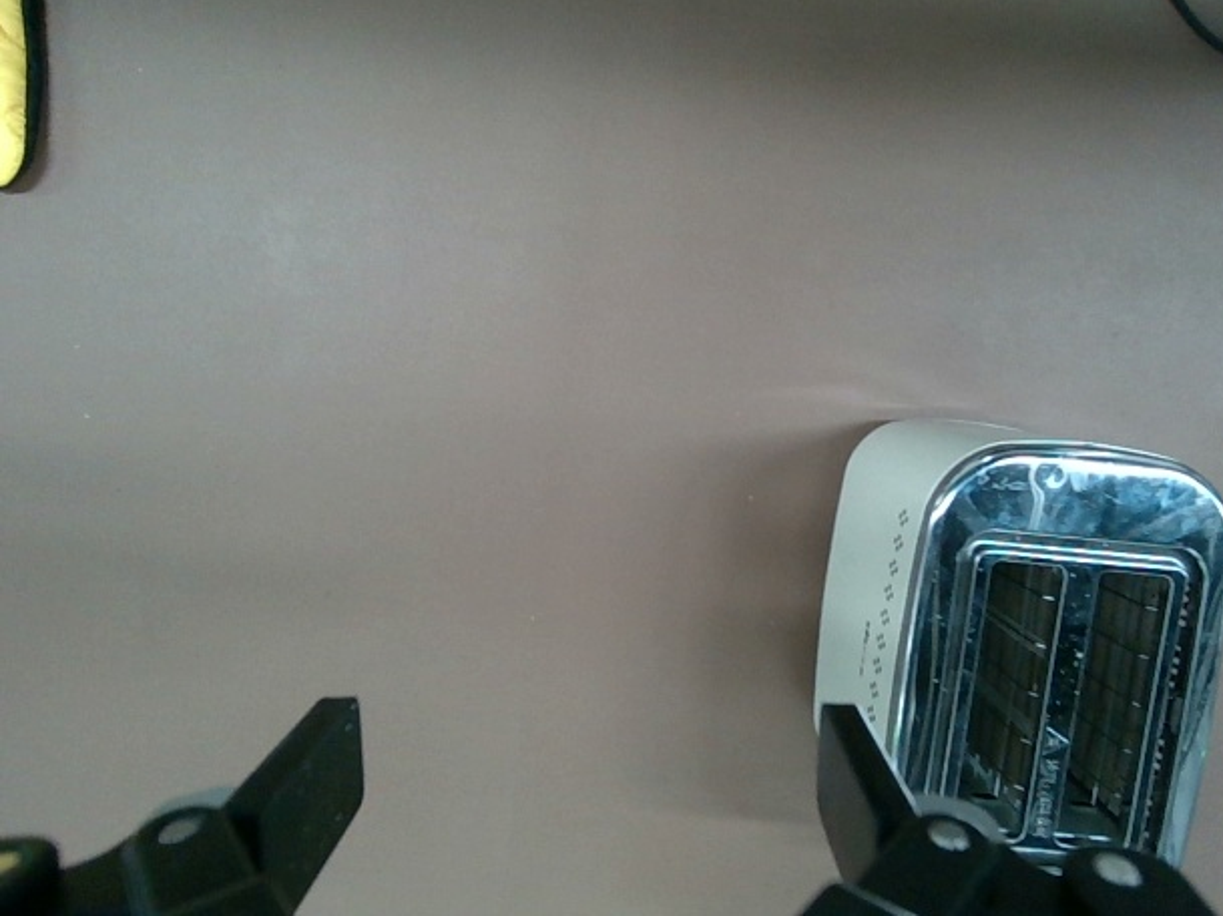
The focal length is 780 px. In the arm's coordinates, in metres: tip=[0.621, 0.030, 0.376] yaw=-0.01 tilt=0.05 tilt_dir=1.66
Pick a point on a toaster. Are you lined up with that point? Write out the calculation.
Toaster: at (1025, 603)
Where the gripper would land: (630, 485)
Gap right in the image ≈ 0.200 m
Gap up in the image ≈ -0.042 m
Image right, in the arm's axes = (cos(yaw), sin(yaw)) = (cos(-0.01), sin(-0.01)) = (1.000, -0.010)
Image up, in the arm's axes = (-sin(yaw), cos(yaw)) = (0.010, 1.000)
Move = gap right · image right + gap up · image up = 0.200 · (1.000, -0.010) + (-0.042) · (0.010, 1.000) = (0.200, -0.044) m
New position = tip + move = (0.621, 0.030) + (0.200, -0.044) = (0.821, -0.014) m
Length of the move = √(0.200² + (-0.044)²) = 0.205 m
Lined up (within 0.02 m)? 0.205 ≥ 0.02, so no
